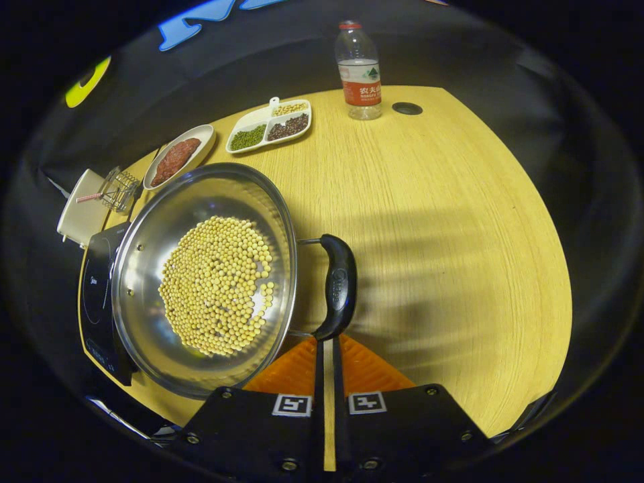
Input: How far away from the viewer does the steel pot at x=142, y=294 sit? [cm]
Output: 22.0 cm.
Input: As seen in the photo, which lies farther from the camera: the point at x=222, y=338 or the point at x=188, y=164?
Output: The point at x=188, y=164.
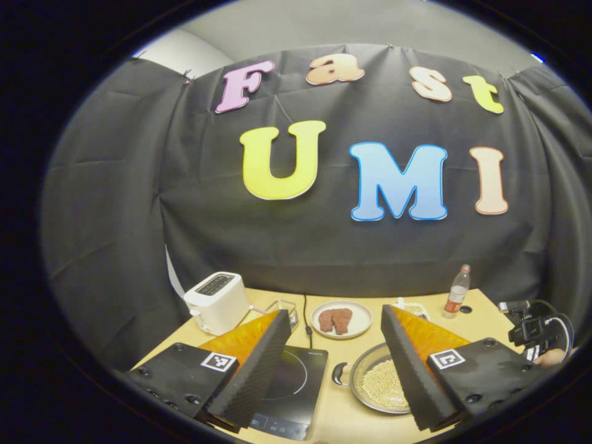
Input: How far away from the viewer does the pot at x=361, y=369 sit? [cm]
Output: 32.8 cm.
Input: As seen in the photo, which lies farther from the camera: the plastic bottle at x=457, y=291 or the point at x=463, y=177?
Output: The point at x=463, y=177.
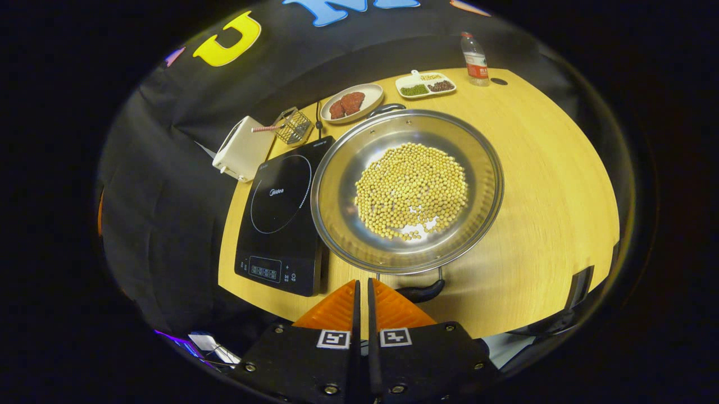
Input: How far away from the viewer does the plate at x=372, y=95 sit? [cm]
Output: 44.7 cm.
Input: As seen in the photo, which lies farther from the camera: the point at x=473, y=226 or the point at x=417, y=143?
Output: The point at x=417, y=143.
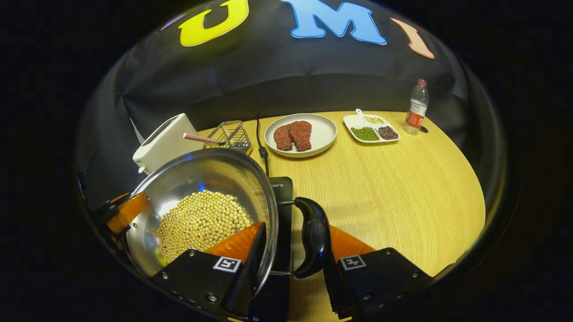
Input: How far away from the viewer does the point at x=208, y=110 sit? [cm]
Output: 47.8 cm.
